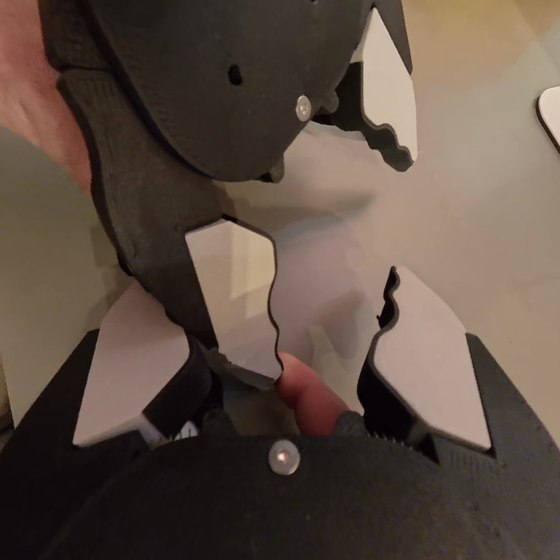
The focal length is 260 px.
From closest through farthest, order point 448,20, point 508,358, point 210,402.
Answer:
point 210,402 < point 508,358 < point 448,20

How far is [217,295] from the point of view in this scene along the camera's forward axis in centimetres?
7.7

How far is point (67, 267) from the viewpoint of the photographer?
130mm

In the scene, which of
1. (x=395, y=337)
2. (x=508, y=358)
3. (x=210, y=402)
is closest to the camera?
(x=395, y=337)

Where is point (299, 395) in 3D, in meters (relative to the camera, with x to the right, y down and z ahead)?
(0.009, 0.051, 0.113)

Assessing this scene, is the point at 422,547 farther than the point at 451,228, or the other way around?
the point at 451,228

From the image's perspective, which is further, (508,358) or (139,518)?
(508,358)

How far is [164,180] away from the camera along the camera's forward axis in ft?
0.189

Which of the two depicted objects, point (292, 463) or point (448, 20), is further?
point (448, 20)

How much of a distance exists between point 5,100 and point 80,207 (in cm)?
8.4

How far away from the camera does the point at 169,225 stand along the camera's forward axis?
0.062 metres

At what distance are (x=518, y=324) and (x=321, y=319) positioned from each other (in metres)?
0.139

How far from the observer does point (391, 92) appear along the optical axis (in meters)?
0.103

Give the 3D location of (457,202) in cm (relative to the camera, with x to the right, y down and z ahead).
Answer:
(13.0, -5.7, 18.7)

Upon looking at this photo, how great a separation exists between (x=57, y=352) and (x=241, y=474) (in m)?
0.121

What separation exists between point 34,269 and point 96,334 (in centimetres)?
8.2

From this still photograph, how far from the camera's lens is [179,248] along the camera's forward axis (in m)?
0.065

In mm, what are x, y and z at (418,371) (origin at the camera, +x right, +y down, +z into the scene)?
(38, 25, 70)

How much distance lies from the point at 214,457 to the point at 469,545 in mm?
43

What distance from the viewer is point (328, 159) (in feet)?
0.574

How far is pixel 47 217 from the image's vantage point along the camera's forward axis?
133mm

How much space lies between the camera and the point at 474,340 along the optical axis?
8.0 cm

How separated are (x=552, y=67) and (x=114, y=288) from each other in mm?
423
